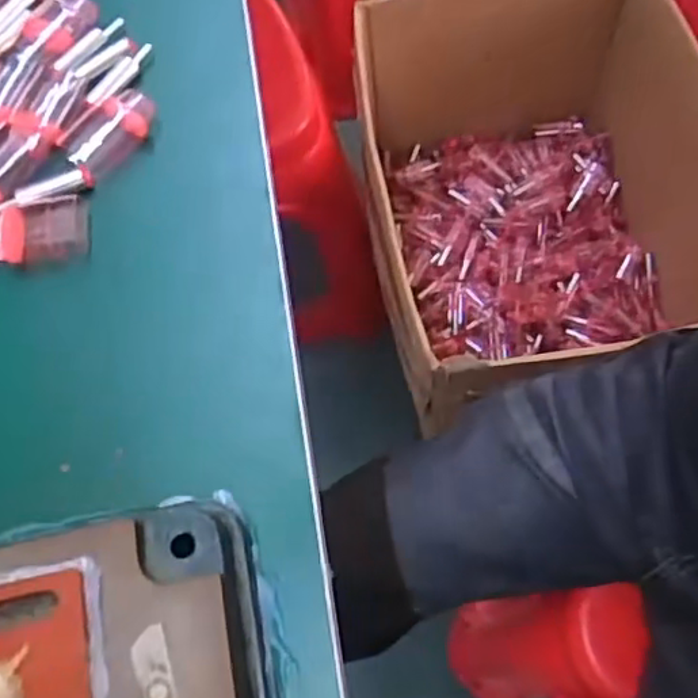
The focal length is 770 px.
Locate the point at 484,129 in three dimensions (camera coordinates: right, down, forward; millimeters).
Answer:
(216, -349, 1207)

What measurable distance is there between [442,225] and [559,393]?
1.996 ft

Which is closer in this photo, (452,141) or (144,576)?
(144,576)

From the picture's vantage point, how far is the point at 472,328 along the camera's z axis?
3.611 feet

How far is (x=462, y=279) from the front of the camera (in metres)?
1.103

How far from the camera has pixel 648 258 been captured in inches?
41.41

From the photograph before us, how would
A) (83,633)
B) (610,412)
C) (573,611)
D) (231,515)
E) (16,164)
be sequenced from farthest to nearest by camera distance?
1. (573,611)
2. (610,412)
3. (16,164)
4. (231,515)
5. (83,633)

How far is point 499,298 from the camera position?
1.090 metres

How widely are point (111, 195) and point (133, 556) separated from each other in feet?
0.830

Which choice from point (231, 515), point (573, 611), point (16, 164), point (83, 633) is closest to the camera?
point (83, 633)

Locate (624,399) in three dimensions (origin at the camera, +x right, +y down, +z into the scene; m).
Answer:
(0.199, 0.036, 0.554)

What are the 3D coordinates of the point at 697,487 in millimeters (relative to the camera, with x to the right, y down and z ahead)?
(238, 94, 525)

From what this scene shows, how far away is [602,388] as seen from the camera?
0.561 m

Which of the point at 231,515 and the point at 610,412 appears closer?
the point at 231,515

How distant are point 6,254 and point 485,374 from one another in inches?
17.34

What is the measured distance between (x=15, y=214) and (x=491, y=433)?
347mm

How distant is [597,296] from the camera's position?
3.549 feet

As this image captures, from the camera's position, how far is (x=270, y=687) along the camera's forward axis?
0.359m

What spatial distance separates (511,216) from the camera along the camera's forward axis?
110.1 cm

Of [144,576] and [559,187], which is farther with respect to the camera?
[559,187]

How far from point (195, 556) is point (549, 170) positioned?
0.915 m

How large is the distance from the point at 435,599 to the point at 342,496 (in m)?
0.104

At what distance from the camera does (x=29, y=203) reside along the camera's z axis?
459 mm
